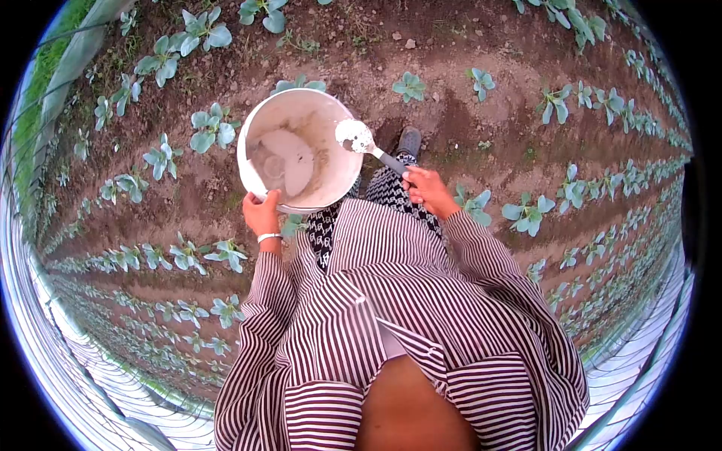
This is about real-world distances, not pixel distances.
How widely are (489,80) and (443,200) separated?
85.6cm

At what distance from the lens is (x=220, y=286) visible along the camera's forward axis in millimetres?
1597

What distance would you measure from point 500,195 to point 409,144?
63.6cm

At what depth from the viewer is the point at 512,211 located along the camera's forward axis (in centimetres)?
106.7

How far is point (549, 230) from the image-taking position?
125.5 centimetres

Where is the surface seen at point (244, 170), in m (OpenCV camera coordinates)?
(-0.224, -0.097, 0.459)

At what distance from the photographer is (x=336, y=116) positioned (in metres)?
0.585

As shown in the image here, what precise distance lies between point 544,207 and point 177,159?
2190 millimetres

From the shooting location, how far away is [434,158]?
3.748 feet

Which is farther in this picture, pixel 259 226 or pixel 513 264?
pixel 259 226

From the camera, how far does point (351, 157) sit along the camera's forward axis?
2.022 feet

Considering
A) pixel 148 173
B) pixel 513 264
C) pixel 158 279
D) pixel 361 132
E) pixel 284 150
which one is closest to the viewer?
pixel 513 264

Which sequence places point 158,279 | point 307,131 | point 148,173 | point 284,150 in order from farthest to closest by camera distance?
point 158,279
point 148,173
point 284,150
point 307,131

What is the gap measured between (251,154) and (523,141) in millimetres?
1430

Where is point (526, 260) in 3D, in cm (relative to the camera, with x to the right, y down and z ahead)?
(132.6, 34.1, 130.6)

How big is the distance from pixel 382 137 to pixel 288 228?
69.8 centimetres

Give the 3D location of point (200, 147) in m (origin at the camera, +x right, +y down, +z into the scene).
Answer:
(-0.680, -0.313, 0.876)

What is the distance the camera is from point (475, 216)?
43.01 inches

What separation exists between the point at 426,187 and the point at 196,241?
153.3 centimetres

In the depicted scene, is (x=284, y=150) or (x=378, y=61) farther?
(x=378, y=61)

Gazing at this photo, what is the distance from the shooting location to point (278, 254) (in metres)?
0.437

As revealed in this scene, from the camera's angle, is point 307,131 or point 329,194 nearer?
point 329,194

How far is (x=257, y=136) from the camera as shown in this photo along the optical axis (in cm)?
74.8
